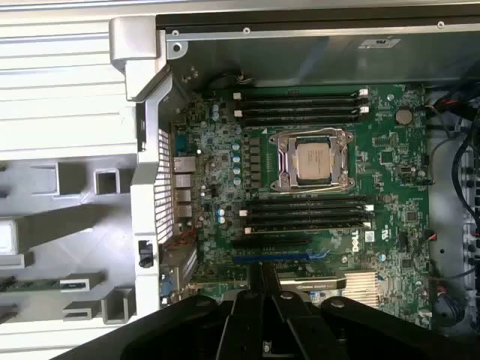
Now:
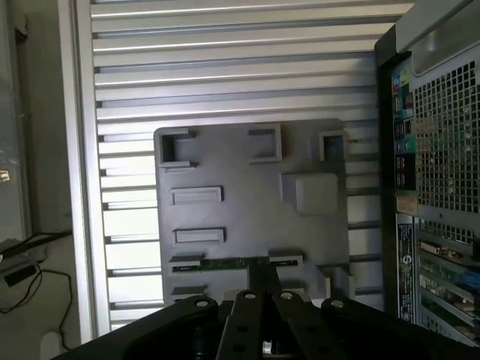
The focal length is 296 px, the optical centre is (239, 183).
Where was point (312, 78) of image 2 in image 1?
[112, 116]
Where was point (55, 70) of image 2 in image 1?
out of view
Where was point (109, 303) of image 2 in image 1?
out of view
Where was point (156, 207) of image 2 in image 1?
out of view
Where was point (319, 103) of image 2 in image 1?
[118, 140]
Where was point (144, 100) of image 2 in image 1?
out of view
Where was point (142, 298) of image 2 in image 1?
out of view
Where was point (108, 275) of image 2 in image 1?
out of view
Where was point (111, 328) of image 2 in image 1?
out of view
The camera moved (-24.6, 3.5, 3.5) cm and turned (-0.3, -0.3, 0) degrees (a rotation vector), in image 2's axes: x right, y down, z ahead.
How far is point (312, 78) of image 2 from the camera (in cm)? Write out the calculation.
In image 1: (112, 116)
Lens distortion: small
Corrected for the turn = (112, 116) rotated by (0.3, 0.3, 0) degrees = (114, 115)
Shift in x = 114 - 312 = -198 px
Pixels from centre = 114 - 239 = -125 px
Depth = (focal length × move right - pixels from centre × move ahead) / shift = (296 × (-24.6) - (-125) × 3.5) / (-198) = (-7281.6 - (-437.5)) / (-198) = -6844.1 / (-198) = 34.6 cm
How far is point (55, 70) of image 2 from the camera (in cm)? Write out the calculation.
In image 1: out of view, so can't triangulate
Depth ≈ 118.9 cm
